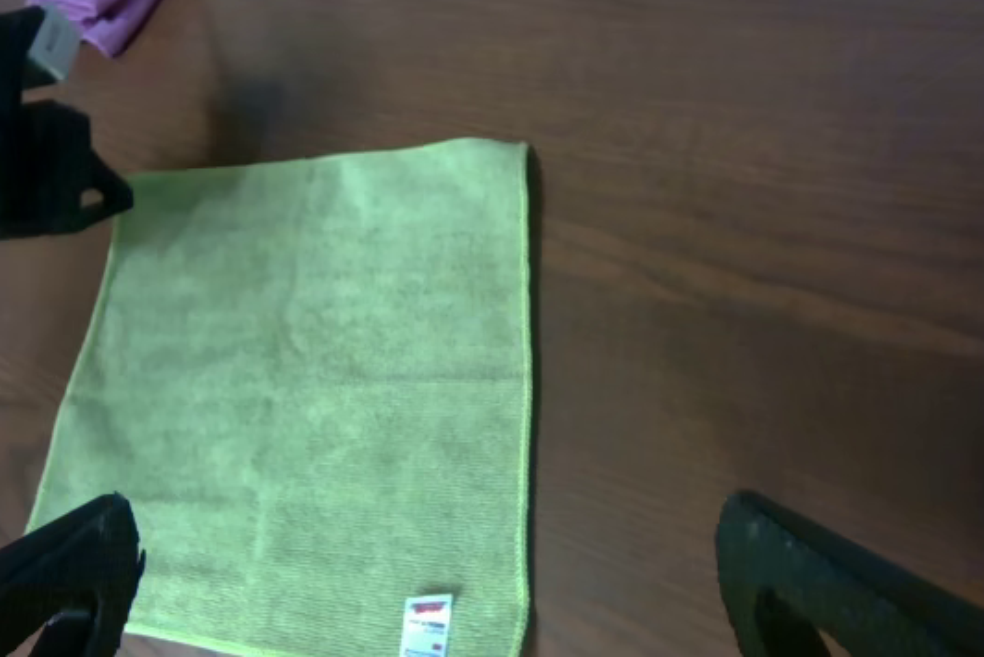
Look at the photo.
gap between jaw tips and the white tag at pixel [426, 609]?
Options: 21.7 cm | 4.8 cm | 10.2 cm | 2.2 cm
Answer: 21.7 cm
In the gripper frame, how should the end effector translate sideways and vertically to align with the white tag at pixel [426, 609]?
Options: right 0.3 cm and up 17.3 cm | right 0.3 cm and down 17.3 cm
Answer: right 0.3 cm and down 17.3 cm
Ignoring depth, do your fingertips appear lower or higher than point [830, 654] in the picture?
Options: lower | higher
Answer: higher
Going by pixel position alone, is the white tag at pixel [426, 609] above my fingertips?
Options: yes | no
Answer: no
